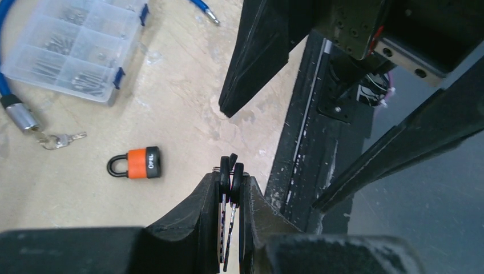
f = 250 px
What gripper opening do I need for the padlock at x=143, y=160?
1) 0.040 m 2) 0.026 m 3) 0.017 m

1

